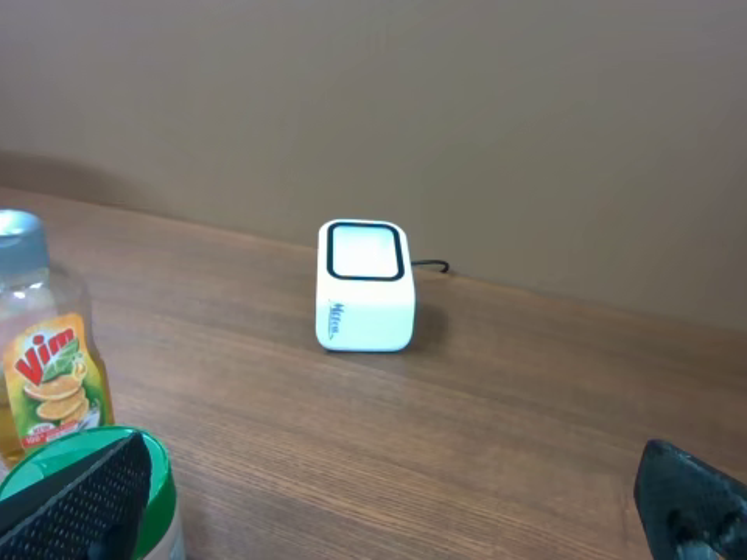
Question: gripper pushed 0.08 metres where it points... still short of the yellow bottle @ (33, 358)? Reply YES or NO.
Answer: YES

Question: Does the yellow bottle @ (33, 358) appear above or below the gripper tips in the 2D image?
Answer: The yellow bottle @ (33, 358) appears above the gripper tips in the 2D image.

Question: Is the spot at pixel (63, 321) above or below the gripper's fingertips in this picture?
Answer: The spot at pixel (63, 321) appears above the gripper's fingertips in the picture.

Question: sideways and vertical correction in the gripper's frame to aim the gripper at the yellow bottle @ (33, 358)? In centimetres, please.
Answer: Move the gripper 19.3 centimetres left and 7.9 centimetres down.

